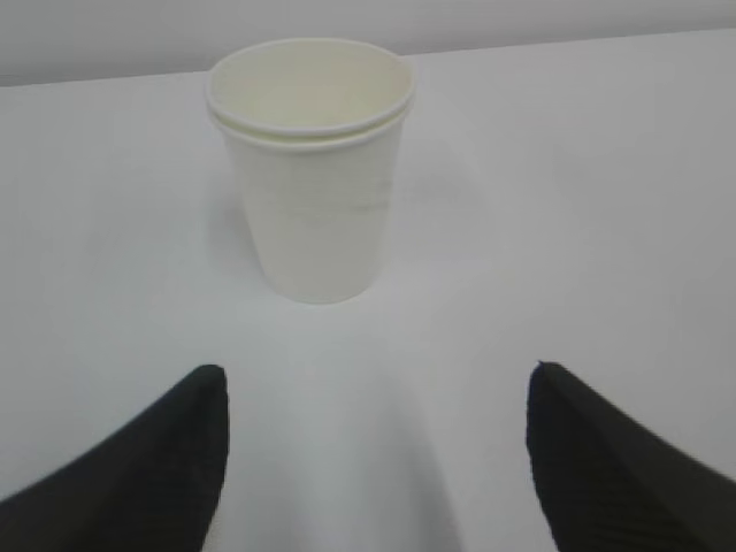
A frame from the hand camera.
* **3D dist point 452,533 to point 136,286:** 16 cm
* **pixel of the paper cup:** 309,173
